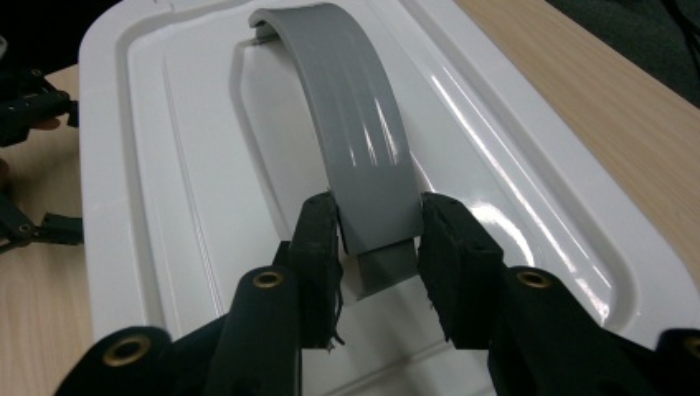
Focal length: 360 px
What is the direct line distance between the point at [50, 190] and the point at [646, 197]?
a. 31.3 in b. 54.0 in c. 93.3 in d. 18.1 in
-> d
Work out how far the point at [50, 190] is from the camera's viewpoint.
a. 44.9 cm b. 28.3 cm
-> b
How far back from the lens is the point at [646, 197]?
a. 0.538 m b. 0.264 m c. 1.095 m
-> b
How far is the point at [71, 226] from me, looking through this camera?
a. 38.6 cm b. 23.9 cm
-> b
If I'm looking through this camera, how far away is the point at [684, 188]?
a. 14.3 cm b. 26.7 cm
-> b
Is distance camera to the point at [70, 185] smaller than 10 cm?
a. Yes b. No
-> b
